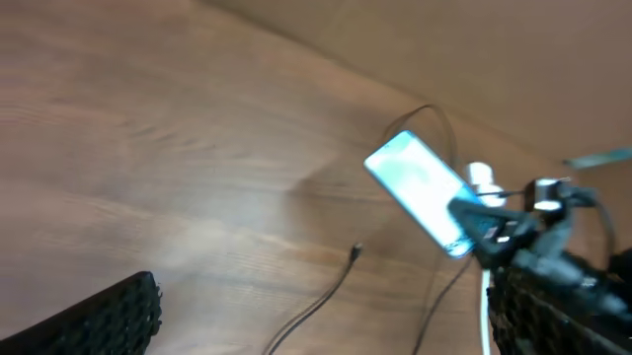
> How much larger is the depth of the spot at [400, 208] than that of the spot at [17, 300], in cm? Digits only.
26.5
> When you look at this picture and think about how far things are from the camera, which would you say is nearer, the spot at [333, 235] or the spot at [79, 222]?
spot at [79, 222]
> What distance separates the spot at [440, 212] from the camera, in cm? Digits only.
37.1
> Is the spot at [25, 200] less than 77 centimetres away from where the picture was taken? Return a boolean.
true
> Taking 90 centimetres as the threshold, is the spot at [128, 235] beyond it from the camera? Return a boolean.
false
